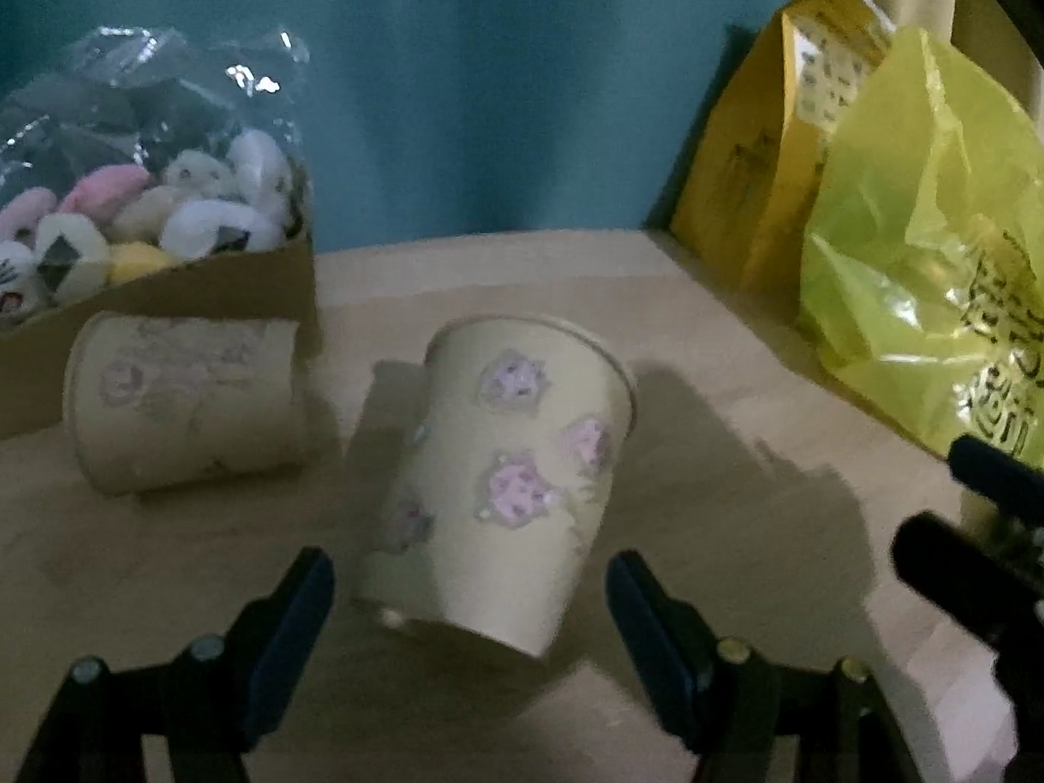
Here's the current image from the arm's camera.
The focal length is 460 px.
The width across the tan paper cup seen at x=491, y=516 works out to 5.2 cm.
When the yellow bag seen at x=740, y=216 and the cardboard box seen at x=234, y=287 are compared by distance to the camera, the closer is the cardboard box.
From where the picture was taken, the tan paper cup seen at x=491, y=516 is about 9.7 cm away.
